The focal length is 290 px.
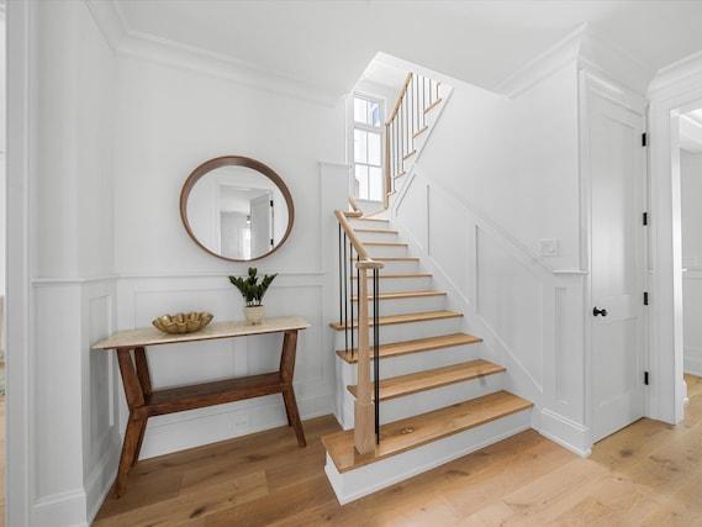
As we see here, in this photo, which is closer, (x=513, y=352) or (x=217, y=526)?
(x=217, y=526)

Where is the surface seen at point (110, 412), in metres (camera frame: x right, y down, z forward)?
(-1.37, 0.85, 1.68)

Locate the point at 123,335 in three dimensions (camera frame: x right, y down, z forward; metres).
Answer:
(-1.27, 0.40, 1.65)

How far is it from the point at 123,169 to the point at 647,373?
3890 millimetres

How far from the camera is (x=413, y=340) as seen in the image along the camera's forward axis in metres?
2.38

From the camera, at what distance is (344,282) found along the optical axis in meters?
2.30

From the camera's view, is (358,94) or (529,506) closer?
(529,506)

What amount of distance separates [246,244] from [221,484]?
1.41 metres

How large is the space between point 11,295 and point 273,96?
6.15 ft

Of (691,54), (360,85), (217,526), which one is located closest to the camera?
(217,526)

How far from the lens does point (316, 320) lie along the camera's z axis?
7.49 feet

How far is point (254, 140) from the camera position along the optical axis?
214 centimetres

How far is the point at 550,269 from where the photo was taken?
6.30 feet

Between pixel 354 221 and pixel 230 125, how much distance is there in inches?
73.7

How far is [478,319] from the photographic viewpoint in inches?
97.0

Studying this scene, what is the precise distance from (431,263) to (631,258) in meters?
1.53

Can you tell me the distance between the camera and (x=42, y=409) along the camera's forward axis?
4.22 feet

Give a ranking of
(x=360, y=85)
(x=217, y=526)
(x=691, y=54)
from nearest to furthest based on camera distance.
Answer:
(x=217, y=526), (x=691, y=54), (x=360, y=85)

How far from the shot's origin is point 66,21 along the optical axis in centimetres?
132

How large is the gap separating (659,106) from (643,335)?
168 centimetres

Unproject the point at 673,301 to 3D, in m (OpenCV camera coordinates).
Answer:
(2.30, 0.27, 2.04)

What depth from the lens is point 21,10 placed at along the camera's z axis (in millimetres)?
1218

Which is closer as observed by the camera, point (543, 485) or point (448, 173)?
point (543, 485)
